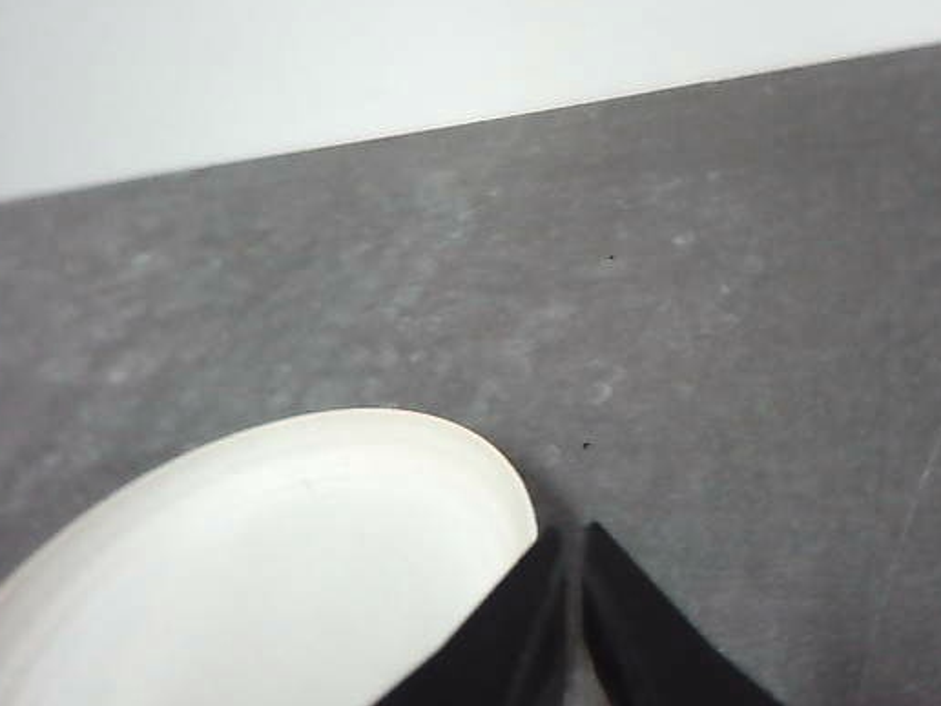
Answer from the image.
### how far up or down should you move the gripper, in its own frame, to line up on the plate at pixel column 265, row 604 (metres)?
It's 0.119 metres down in the gripper's frame.

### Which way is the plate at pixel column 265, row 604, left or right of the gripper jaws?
Left for the plate at pixel column 265, row 604.

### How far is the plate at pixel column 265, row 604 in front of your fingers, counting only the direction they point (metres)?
Something like 0.140 metres.

